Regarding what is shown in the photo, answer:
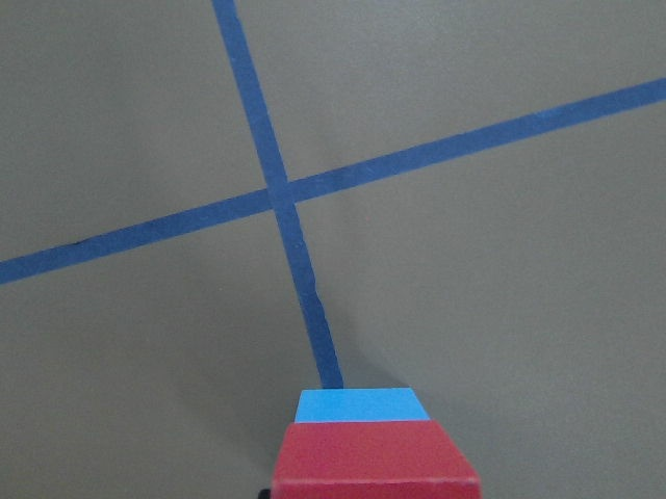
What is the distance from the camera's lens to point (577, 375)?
0.717ft

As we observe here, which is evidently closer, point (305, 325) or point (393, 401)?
point (393, 401)

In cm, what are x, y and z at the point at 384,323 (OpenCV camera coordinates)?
(2.3, 3.3, 21.9)

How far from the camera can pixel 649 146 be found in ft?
0.719

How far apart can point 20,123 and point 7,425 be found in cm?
13.9

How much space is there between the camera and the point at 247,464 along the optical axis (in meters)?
0.219

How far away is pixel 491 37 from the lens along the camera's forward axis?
22.0cm

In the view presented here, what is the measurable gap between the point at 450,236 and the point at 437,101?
6.2 centimetres

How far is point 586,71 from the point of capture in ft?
0.720

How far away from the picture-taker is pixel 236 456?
219 mm

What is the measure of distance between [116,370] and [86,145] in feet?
0.341

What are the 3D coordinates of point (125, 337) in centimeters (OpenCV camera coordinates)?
(-9.5, 3.9, 22.0)

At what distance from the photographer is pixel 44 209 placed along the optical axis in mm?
221

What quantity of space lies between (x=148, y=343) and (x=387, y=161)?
13.7 cm

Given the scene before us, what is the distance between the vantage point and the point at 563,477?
218 mm

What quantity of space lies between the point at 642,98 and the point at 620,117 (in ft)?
0.045

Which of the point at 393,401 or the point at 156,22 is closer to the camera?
the point at 393,401

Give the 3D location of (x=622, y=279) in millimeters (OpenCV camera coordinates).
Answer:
(131, 13, 219)

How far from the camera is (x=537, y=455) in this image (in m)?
0.218

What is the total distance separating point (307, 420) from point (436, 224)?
4.09 inches

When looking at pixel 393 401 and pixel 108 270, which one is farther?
pixel 108 270
